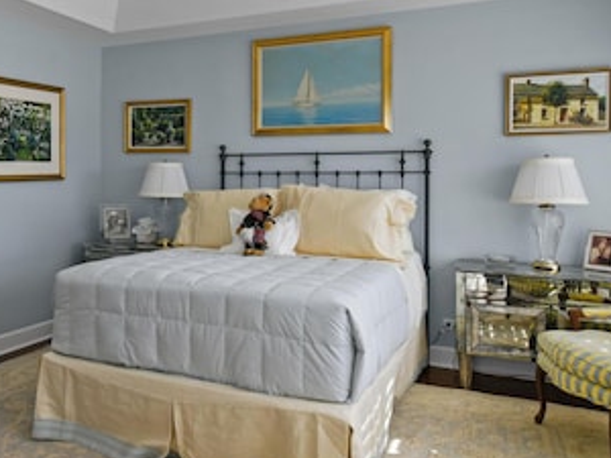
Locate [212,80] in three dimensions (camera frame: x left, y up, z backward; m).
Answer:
(0.80, 1.26, -5.30)

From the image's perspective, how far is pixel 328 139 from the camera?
5.04 meters

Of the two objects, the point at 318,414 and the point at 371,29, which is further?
the point at 371,29

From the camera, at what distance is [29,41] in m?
4.73

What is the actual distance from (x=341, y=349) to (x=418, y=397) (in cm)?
163

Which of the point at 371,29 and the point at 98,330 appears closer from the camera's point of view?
the point at 98,330

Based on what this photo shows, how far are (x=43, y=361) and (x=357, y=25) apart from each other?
10.9 feet

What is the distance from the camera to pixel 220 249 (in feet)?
14.2

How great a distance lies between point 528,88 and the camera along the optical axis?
452 centimetres

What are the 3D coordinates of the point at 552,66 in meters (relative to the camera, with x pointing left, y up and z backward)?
(-1.59, 1.08, -4.49)

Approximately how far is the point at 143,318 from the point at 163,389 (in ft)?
1.13

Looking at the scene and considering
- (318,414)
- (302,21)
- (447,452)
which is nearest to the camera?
(318,414)

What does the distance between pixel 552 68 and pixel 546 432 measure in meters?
2.31

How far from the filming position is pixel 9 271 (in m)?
4.65

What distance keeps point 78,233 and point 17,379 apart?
1695 millimetres

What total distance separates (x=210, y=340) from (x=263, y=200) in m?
1.57

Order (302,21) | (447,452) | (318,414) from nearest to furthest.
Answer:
(318,414), (447,452), (302,21)

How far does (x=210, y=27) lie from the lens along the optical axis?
505 cm

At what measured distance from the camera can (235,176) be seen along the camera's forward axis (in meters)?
5.29

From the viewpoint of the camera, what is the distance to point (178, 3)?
16.0 ft

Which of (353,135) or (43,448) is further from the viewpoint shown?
(353,135)

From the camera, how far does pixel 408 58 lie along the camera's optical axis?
4773 mm

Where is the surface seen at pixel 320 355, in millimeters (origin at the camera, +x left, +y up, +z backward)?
(-48, -520, -2714)
